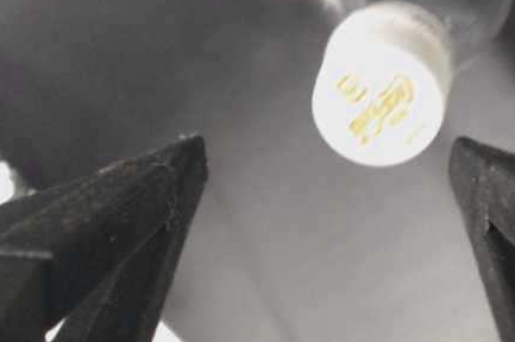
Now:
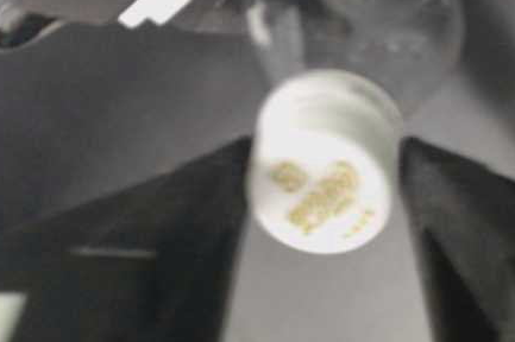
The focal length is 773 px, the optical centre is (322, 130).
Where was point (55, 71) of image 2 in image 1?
[118, 37]
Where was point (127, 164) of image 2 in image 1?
[179, 130]
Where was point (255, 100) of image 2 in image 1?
[304, 73]
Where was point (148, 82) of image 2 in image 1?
[204, 51]
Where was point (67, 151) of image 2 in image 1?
[123, 115]
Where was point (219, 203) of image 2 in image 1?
on the gripper
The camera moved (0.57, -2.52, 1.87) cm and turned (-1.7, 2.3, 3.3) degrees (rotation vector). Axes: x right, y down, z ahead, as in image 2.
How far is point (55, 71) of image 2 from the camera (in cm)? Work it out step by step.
Match in image 1: (118, 37)
Lens distortion: small
With the camera's turn undone = (118, 37) rotated by (1.7, -2.3, -3.3) degrees = (78, 25)
Disparity in y = 25 - 71 = -46 px
Pixels from centre = 25 - 130 = -105 px
Depth = (focal length · move down - pixels from centre · move ahead) / disparity = (773 · (-2.52) - (-105) · 1.87) / (-46) = (-1947.96 - (-196.35)) / (-46) = -1751.61 / (-46) = 38.1 cm
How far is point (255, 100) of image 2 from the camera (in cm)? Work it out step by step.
Match in image 1: (304, 73)
Lens distortion: small
With the camera's turn undone = (304, 73) rotated by (1.7, -2.3, -3.3) degrees = (269, 52)
Disparity in y = 52 - 100 = -48 px
Pixels from centre = 52 - 130 = -78 px
Depth = (focal length · move down - pixels from centre · move ahead) / disparity = (773 · (-2.52) - (-78) · 1.87) / (-48) = (-1947.96 - (-145.86)) / (-48) = -1802.1 / (-48) = 37.5 cm
